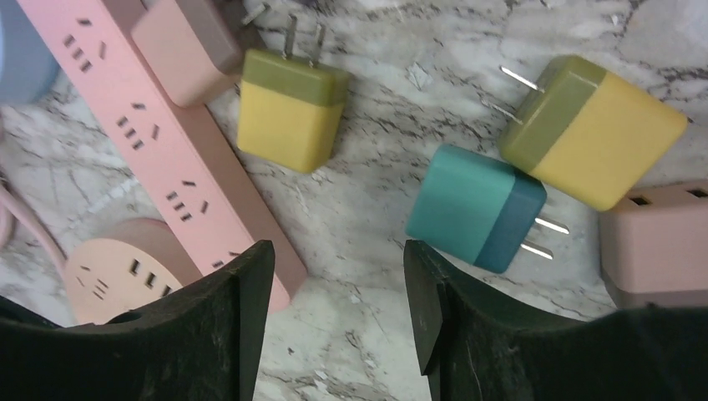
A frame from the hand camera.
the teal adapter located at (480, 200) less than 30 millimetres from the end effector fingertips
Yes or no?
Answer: no
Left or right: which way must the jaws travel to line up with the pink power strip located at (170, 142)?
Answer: left
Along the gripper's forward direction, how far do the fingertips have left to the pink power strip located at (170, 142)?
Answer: 5.1 centimetres
